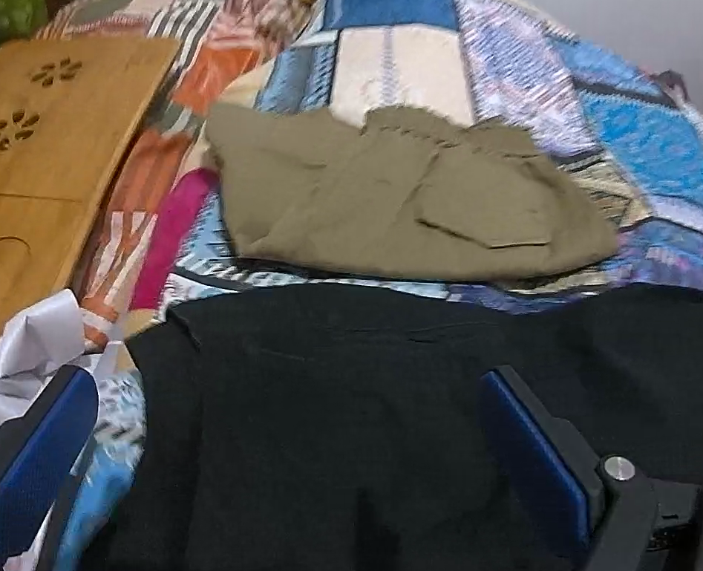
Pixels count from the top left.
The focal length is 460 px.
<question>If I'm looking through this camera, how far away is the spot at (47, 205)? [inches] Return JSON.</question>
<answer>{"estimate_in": 14}</answer>
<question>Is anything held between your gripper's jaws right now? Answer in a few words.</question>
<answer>No, the jaws are open and empty</answer>
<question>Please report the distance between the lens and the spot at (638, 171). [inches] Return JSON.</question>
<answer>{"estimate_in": 17}</answer>
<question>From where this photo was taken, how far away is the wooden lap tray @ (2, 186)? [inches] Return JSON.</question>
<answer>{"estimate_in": 14}</answer>
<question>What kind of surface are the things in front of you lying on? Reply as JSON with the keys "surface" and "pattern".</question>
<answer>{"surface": "fabric cover", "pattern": "multicoloured patchwork"}</answer>
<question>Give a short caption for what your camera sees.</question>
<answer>Folded clothes on a patchwork cover</answer>
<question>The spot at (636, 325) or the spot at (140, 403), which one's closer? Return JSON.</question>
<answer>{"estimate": "spot at (140, 403)"}</answer>
